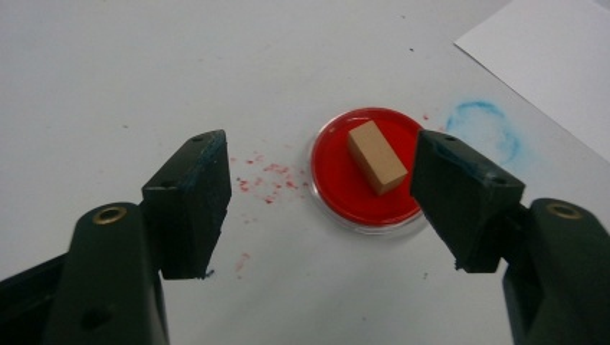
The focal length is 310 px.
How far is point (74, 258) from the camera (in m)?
0.06
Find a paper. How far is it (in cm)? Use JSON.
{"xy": [541, 43], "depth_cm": 22.5}
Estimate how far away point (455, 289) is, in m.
0.17
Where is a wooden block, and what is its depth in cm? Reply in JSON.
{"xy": [377, 161], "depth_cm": 16.1}
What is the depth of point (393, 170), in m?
0.16
